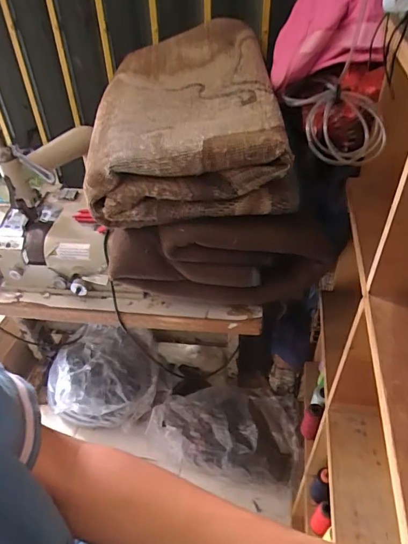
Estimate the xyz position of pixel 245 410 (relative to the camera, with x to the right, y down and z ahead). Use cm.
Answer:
(13.1, 44.2, 131.9)

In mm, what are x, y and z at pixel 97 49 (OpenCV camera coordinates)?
(-262, -550, 1023)

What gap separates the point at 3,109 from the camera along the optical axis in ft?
3.978

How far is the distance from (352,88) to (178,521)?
0.754 metres

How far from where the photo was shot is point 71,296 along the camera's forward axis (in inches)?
38.40

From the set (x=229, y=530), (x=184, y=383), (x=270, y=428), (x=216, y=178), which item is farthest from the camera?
(x=184, y=383)

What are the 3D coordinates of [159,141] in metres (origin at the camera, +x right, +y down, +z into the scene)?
(-0.076, -0.221, 0.699)

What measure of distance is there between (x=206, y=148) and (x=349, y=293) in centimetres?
55.9

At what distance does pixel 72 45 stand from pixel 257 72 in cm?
51.7

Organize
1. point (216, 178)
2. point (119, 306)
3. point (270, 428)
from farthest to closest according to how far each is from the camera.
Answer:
point (270, 428) > point (119, 306) > point (216, 178)

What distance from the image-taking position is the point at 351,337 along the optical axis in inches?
25.91

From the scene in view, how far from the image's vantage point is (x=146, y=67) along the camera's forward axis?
3.016 feet

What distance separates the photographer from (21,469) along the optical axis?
279mm

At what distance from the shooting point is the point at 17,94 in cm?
117.8

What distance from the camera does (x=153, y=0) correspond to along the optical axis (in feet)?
3.077

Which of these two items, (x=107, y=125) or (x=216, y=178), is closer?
(x=216, y=178)

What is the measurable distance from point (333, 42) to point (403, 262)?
0.467m

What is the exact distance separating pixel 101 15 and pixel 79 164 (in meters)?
0.409

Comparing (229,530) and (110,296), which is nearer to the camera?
(229,530)

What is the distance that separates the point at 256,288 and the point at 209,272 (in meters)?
0.115

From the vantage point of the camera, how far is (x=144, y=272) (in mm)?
800

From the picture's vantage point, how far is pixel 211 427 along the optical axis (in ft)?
4.270

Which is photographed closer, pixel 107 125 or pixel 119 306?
pixel 107 125
